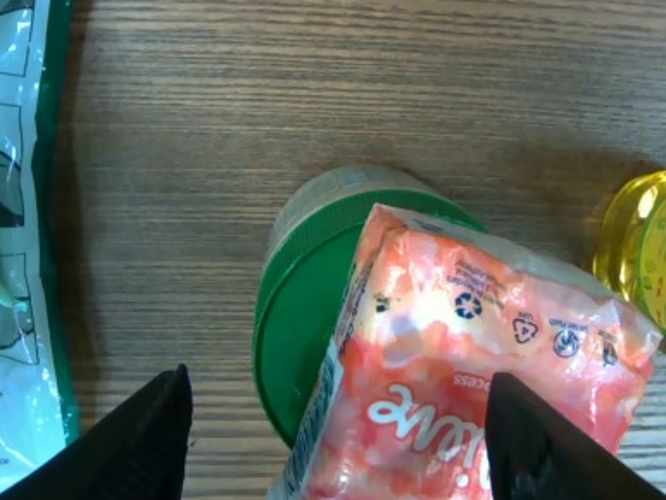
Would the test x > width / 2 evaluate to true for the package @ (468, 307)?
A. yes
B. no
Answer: A. yes
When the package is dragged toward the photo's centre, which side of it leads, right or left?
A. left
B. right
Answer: A. left
